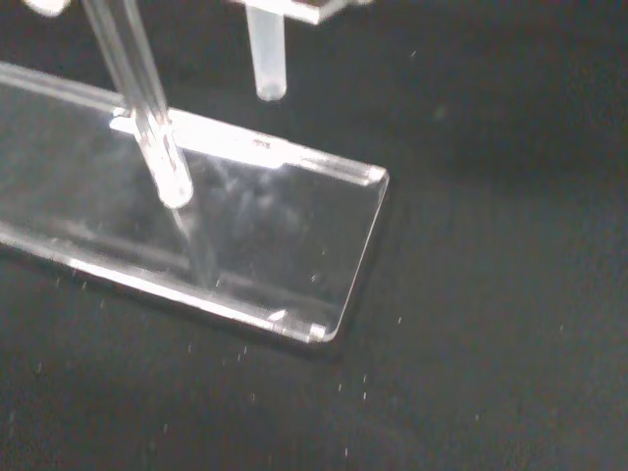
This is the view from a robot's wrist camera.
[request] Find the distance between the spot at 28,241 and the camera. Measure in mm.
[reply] about 295 millimetres
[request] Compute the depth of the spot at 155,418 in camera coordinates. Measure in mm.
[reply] about 255 millimetres
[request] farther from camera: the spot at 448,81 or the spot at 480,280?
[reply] the spot at 448,81
